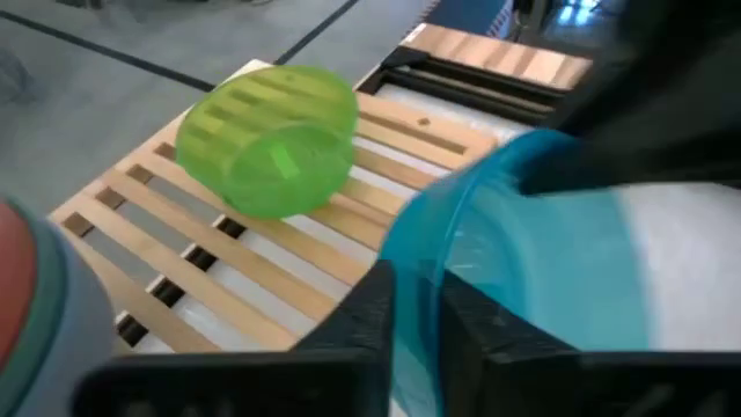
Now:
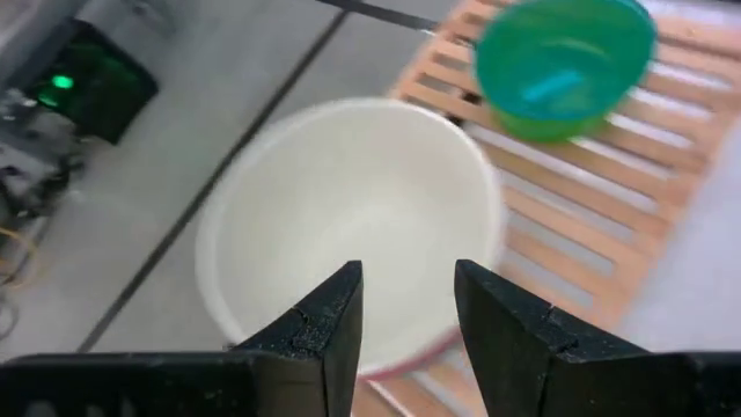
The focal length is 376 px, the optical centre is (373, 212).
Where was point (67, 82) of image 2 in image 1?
out of view
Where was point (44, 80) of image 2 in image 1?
out of view
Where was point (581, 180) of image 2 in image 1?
[291, 264]
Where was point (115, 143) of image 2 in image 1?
out of view
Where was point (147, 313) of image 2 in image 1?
out of view
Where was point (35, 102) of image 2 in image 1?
out of view
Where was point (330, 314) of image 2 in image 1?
on the gripper
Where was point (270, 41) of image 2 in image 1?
[134, 119]
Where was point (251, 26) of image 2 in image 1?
[116, 102]
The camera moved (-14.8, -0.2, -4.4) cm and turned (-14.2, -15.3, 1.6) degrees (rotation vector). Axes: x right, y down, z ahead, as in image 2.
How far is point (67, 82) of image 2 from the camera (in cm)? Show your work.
Same point in image 1: out of view, so can't triangulate
Estimated depth ≈ 174.0 cm
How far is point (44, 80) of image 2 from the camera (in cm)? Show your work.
Same point in image 1: out of view, so can't triangulate
Estimated depth ≈ 167.7 cm
